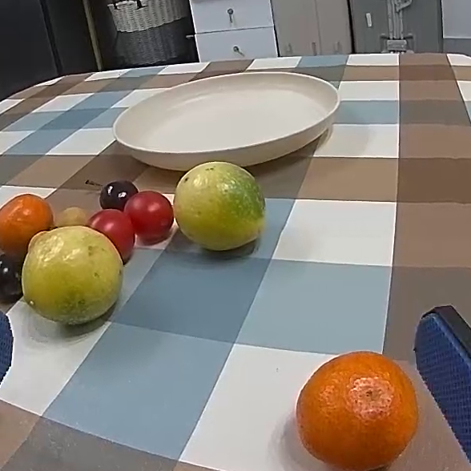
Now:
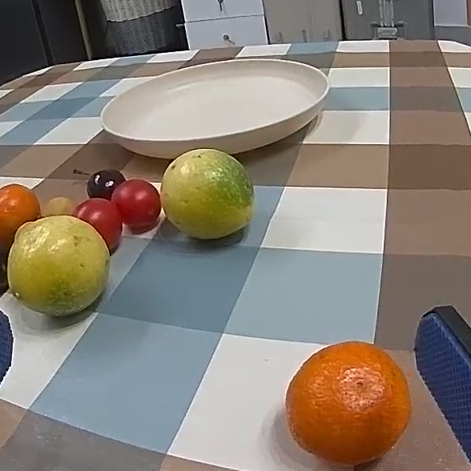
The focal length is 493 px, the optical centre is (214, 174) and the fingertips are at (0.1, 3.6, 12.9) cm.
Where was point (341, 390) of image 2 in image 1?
[350, 398]
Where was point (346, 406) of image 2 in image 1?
[356, 414]
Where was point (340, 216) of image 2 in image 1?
[350, 229]
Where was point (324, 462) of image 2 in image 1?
[333, 469]
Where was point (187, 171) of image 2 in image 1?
[199, 183]
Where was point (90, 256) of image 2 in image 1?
[104, 266]
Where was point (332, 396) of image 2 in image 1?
[342, 405]
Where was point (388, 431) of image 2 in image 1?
[396, 439]
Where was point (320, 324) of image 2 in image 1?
[330, 334]
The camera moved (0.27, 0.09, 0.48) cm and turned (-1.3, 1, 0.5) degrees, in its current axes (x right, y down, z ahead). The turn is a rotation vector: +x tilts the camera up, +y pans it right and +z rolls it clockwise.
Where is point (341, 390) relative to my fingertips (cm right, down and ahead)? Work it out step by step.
Match in image 1: (350, 398)
Lens distortion: too large to triangulate
Depth by eye ≈ 16.4 cm
Right of the camera ≈ 4.7 cm
Down from the camera ≈ 7.9 cm
Offset = (right, down, depth) - fingertips = (4.7, 7.9, 16.4) - (0.1, 3.6, 12.9) = (4.6, 4.3, 3.5) cm
If I closed now, would that point be between the fingertips? no
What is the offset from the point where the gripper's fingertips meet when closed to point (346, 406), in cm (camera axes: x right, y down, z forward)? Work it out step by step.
Match in image 1: (356, 414)
Lens distortion: too large to triangulate
Depth by eye ≈ 15.9 cm
Right of the camera ≈ 4.8 cm
Down from the camera ≈ 8.4 cm
Offset = (right, down, depth) - fingertips = (4.8, 8.4, 15.9) - (0.1, 3.6, 12.9) = (4.7, 4.8, 3.0) cm
If I closed now, would that point be between the fingertips? no
